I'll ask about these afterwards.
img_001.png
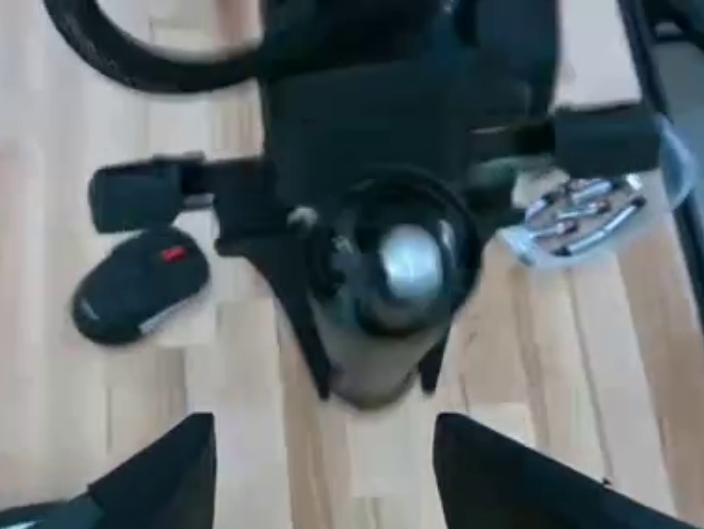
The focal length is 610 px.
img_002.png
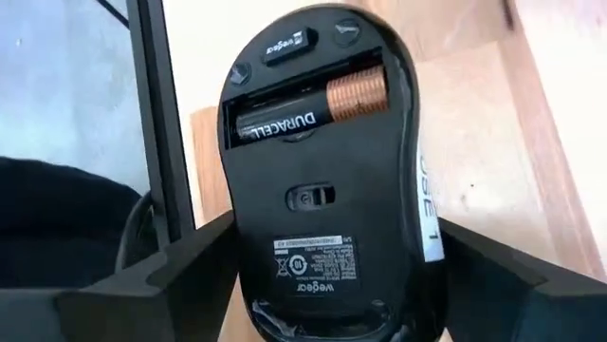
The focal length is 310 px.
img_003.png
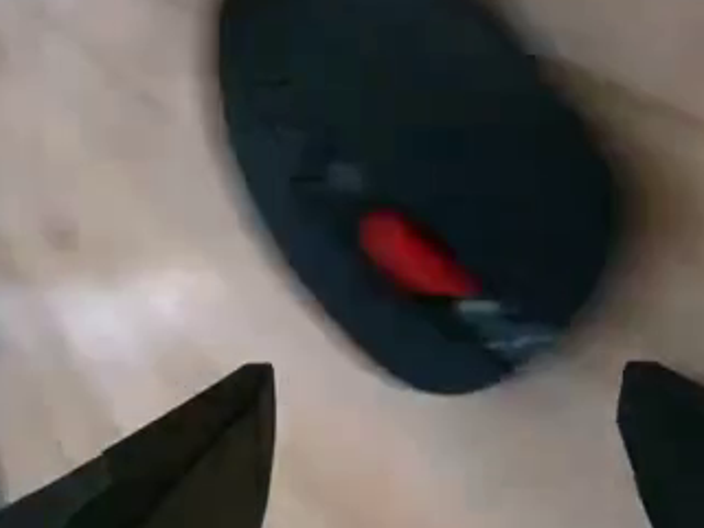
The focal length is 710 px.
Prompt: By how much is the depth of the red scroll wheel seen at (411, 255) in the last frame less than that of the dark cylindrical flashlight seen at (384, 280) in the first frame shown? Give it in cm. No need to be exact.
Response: 4 cm

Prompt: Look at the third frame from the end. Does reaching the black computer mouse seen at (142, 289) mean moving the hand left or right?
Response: left

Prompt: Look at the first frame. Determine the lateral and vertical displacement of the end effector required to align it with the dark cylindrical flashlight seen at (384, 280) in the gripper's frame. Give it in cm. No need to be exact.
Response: right 2 cm; up 2 cm

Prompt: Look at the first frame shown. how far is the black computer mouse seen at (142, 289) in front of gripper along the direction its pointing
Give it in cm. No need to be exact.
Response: about 33 cm

